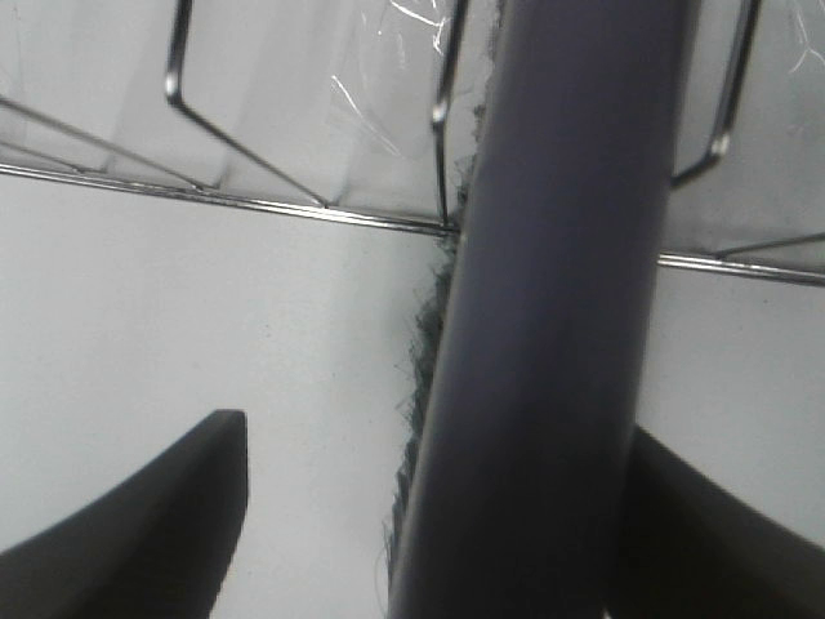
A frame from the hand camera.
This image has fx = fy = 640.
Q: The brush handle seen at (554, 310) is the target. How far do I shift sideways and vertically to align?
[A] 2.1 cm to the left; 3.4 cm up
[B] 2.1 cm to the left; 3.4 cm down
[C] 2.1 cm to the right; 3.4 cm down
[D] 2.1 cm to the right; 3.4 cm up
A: D
